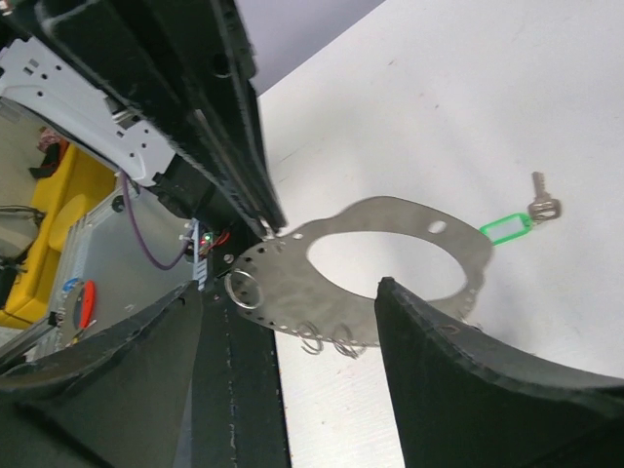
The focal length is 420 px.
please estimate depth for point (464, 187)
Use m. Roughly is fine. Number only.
0.43
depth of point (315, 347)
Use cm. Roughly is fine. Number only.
44
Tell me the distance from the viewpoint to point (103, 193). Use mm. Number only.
2767
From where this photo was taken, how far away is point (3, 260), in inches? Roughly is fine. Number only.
90
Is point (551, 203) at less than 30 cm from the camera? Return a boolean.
False
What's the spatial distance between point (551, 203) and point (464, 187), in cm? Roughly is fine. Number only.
8
